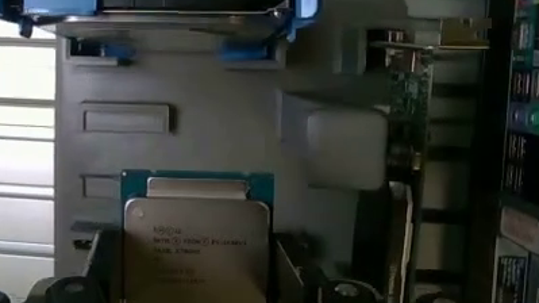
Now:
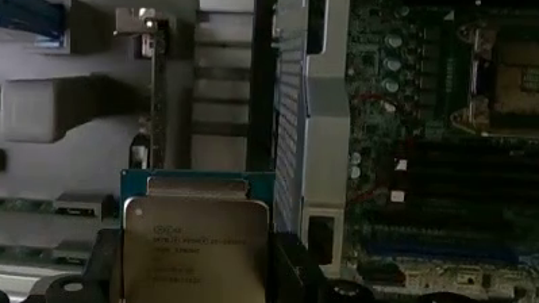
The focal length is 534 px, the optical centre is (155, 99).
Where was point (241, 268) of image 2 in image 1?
moved
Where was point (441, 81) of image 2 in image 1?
out of view
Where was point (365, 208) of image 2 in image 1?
out of view
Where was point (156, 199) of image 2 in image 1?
moved
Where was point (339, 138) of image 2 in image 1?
out of view
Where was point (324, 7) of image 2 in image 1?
out of view
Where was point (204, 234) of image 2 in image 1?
moved
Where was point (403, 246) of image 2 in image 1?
out of view
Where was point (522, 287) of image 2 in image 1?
out of view
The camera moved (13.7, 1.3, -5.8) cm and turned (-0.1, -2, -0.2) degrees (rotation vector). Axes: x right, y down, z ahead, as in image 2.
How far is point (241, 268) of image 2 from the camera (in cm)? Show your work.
Match in image 1: it moved, so can't triangulate
Depth by eye ≈ 13.7 cm
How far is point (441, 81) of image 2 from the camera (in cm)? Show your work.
Match in image 1: out of view, so can't triangulate
Depth by eye ≈ 34.3 cm
